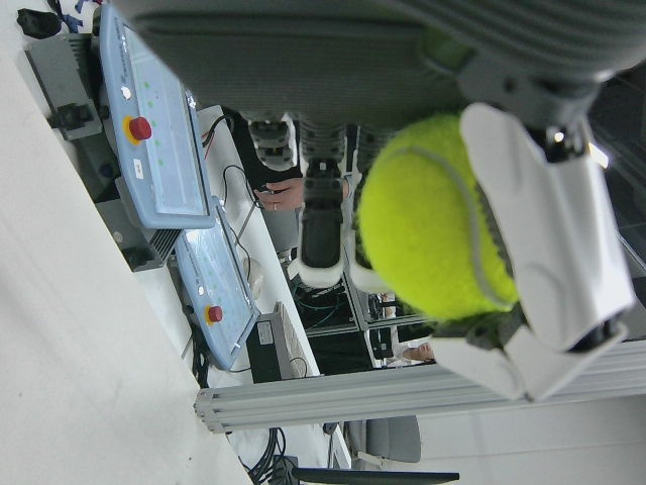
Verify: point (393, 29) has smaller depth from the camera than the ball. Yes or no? Yes.
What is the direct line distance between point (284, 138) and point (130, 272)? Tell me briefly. Around 17.4 in, point to point.
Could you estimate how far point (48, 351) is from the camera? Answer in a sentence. Point (48, 351) sits about 16.9 in away.
